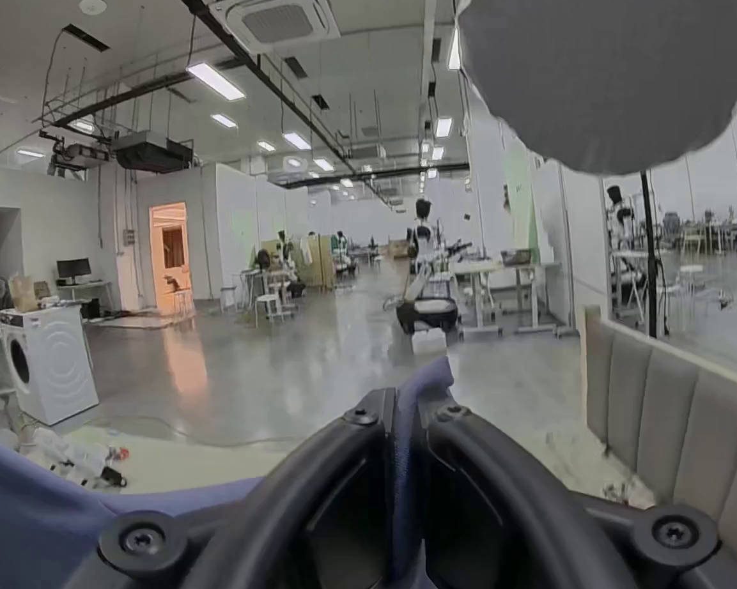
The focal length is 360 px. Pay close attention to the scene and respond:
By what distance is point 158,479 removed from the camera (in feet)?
3.198

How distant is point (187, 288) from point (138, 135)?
11.193ft

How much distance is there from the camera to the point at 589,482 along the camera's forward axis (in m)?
0.734

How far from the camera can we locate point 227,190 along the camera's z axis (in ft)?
24.207

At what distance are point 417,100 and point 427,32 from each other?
3367mm

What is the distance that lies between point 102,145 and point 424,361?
7.882 metres

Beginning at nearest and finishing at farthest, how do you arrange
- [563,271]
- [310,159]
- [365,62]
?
1. [563,271]
2. [365,62]
3. [310,159]

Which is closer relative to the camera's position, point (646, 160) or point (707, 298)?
point (646, 160)

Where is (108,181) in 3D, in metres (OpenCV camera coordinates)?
(-5.934, -2.225, 6.640)

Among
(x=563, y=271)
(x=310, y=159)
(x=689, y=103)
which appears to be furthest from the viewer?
(x=310, y=159)

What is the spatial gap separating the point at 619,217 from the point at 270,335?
16.619 feet

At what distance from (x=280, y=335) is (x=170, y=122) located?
5953 mm

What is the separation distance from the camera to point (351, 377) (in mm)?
3238

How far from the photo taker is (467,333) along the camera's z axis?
13.176 feet

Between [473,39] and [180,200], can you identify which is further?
[180,200]

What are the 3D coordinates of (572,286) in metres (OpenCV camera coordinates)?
(1.963, -0.023, 3.160)

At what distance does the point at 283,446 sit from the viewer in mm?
2137

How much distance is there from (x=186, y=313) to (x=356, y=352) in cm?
478.2

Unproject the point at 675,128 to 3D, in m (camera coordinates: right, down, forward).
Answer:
(0.832, -0.420, 0.671)

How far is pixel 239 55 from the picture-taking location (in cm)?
383.8

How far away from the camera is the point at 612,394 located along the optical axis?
812 mm

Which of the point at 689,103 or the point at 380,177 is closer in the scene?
the point at 689,103

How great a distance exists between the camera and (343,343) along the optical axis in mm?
4375
